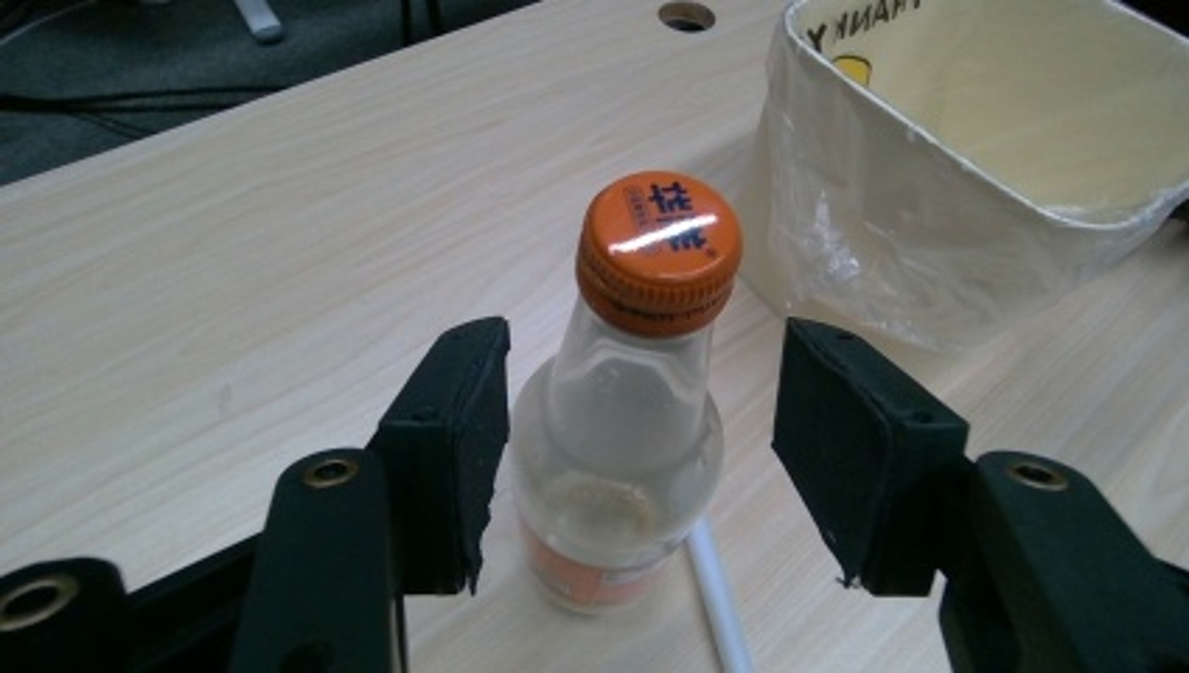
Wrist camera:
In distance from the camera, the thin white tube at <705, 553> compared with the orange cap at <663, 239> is farther.
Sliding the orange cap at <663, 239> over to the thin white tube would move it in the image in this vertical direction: down.
